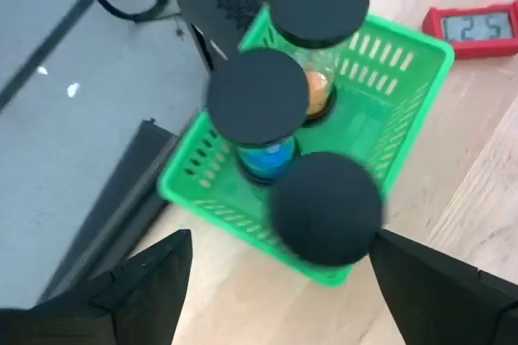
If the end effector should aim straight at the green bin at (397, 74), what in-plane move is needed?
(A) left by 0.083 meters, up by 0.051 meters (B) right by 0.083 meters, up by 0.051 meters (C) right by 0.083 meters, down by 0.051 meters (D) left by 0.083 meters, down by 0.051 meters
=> (B) right by 0.083 meters, up by 0.051 meters
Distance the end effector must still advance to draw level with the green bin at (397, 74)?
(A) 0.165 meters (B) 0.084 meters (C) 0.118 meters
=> (C) 0.118 meters
